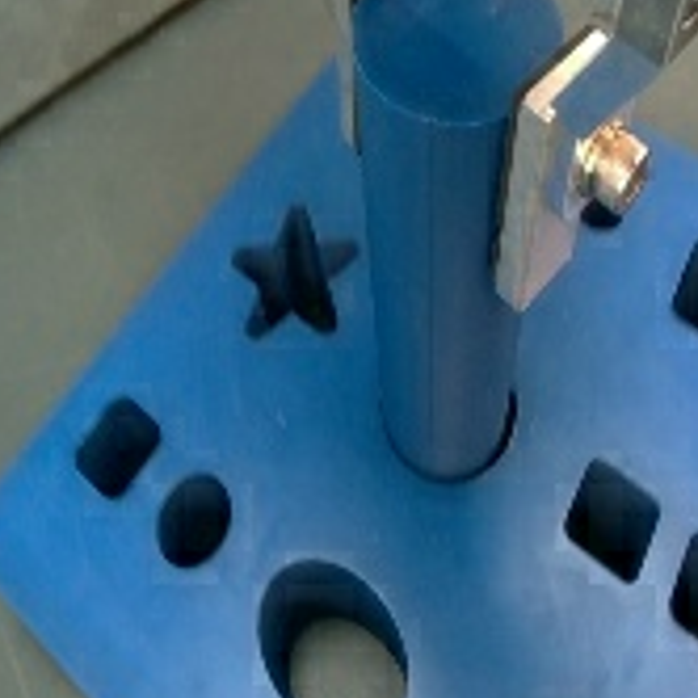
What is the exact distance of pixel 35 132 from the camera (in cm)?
35.2

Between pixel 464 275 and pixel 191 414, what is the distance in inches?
4.31

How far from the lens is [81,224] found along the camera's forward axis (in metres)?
0.32

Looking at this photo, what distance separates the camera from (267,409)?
215 millimetres

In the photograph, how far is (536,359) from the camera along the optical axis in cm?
21.2

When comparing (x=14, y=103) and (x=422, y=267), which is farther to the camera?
(x=14, y=103)

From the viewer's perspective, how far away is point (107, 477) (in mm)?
230

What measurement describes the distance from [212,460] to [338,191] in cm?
8.9

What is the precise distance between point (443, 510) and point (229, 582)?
64mm

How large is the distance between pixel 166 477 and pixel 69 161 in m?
0.18

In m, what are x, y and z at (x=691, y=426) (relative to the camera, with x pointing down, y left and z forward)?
(0.018, -0.107, 0.197)

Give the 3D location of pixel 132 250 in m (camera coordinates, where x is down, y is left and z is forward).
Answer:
(-0.035, 0.100, 0.314)

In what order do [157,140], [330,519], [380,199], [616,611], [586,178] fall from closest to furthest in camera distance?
[586,178]
[380,199]
[616,611]
[330,519]
[157,140]

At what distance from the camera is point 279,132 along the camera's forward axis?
0.870 feet

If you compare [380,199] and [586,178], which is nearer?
[586,178]

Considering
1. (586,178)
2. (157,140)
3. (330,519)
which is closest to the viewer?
(586,178)

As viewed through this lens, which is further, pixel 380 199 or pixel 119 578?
pixel 119 578

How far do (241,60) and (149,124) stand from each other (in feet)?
0.18

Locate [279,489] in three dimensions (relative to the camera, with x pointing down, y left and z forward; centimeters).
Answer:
(3.2, 2.1, 20.4)

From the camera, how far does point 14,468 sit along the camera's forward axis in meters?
0.22

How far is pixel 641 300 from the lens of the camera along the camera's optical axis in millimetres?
217

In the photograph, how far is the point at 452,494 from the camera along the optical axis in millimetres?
197

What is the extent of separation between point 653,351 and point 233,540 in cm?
14.1
